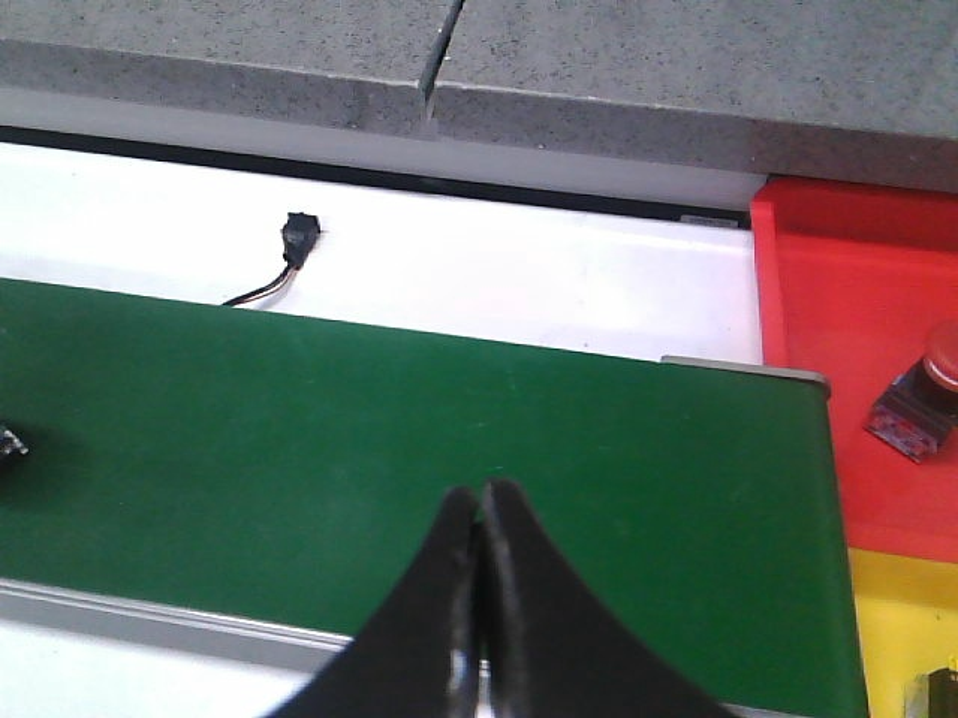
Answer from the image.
gripper-frame offset to the yellow tray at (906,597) = right by 20.0 cm, down by 16.6 cm, forward by 19.1 cm
sideways alignment to the red button = right by 22.1 cm
